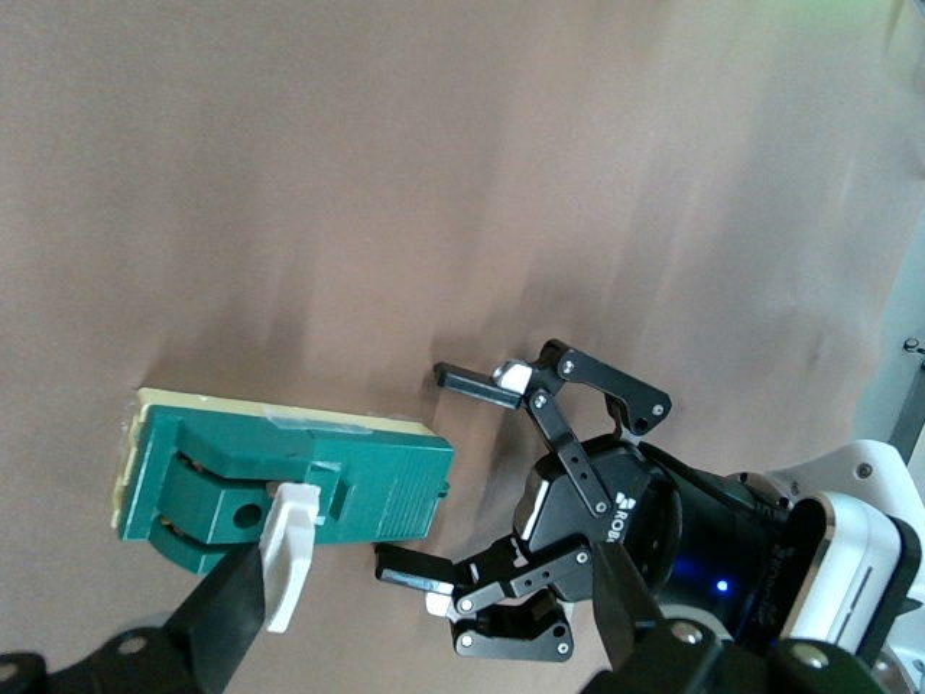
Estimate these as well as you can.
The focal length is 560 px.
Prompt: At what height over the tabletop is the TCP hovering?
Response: 8.9 cm

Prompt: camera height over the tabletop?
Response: 20.6 cm

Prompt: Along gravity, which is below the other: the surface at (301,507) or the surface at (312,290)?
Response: the surface at (312,290)

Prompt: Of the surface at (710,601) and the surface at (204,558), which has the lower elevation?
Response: the surface at (204,558)

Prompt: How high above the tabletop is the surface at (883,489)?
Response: 14.5 cm

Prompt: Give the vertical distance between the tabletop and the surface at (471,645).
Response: 4.4 cm

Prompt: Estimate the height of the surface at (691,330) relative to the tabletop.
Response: 0.0 cm

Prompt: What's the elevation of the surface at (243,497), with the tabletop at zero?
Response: 4.7 cm

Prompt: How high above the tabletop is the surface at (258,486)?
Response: 4.4 cm

